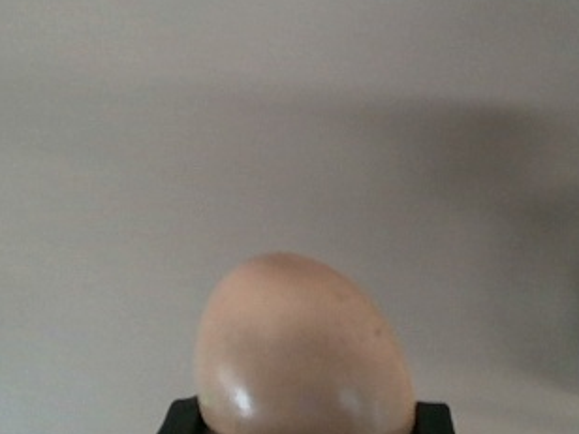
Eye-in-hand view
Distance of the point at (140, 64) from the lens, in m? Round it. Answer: The depth is 0.34 m.
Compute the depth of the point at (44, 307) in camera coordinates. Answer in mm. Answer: I'd say 442 mm.
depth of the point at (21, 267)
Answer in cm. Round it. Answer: 43 cm.
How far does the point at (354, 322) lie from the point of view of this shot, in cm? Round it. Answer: The point at (354, 322) sits about 15 cm away.
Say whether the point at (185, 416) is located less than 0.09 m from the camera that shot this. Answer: Nope.
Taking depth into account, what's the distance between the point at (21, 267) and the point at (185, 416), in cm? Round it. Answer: roughly 31 cm
